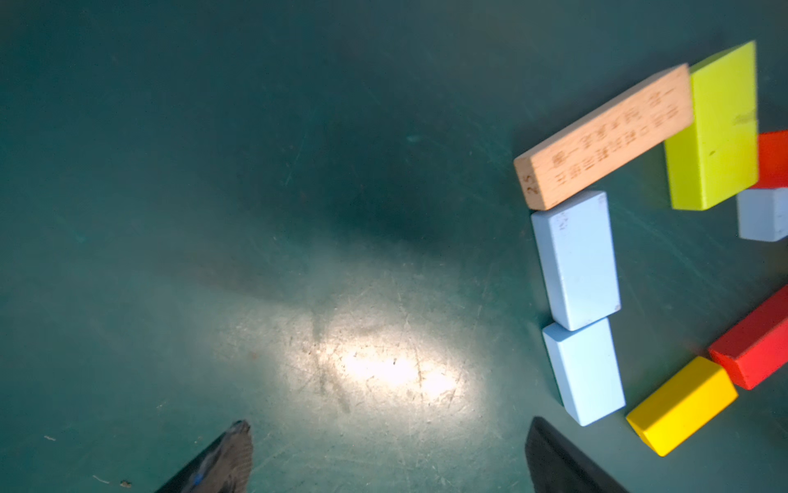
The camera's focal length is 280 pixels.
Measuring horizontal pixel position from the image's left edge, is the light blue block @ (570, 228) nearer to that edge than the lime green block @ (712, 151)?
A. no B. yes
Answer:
B. yes
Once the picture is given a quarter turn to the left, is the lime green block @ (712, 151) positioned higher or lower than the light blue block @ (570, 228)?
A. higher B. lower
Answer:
A. higher
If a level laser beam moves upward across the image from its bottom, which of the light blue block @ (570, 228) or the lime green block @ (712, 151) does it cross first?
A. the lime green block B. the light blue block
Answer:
B. the light blue block
